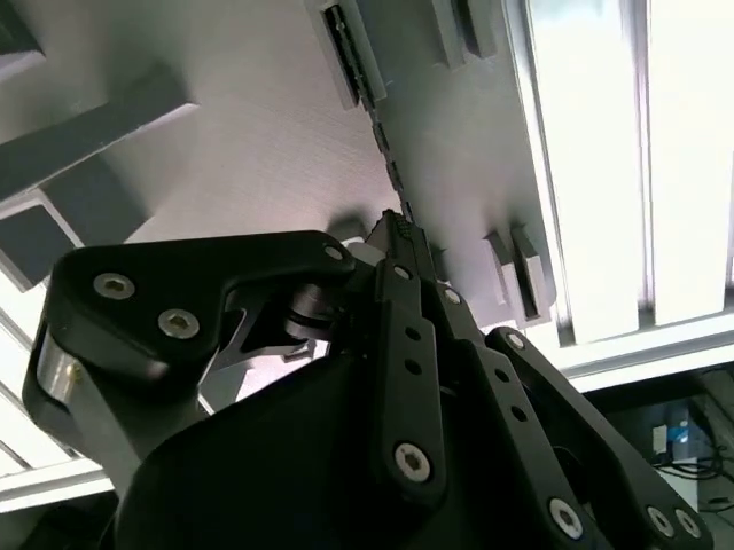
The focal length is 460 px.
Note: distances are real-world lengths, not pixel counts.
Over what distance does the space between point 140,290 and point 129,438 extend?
25mm

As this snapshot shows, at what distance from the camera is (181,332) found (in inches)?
2.95

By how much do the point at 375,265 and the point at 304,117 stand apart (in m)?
0.075

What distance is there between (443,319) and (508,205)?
3.65 inches

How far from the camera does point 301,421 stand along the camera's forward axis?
0.072 m

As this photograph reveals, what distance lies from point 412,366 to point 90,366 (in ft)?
0.183

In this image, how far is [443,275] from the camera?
0.209 m

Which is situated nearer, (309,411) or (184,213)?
(309,411)

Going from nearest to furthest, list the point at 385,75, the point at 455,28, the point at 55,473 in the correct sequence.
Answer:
1. the point at 455,28
2. the point at 385,75
3. the point at 55,473

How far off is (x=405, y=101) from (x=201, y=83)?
3.00 inches

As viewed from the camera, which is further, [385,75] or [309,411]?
[385,75]

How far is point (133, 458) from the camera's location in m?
0.066

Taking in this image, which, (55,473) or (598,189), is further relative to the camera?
(55,473)

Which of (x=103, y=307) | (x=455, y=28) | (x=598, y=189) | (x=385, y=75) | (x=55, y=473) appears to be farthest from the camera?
(x=55, y=473)

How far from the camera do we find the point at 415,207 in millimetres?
192

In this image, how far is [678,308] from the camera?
0.223m

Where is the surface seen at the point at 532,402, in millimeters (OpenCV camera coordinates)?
(41, 32, 111)

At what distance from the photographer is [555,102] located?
0.572 feet

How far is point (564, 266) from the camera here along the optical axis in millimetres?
213

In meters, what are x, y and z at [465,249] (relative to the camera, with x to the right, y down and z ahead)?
(0.044, -0.010, 0.202)

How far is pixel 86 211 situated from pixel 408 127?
12.5cm

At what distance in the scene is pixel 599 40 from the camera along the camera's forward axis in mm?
163

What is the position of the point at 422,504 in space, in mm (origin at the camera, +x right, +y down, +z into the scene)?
(8, 31, 61)
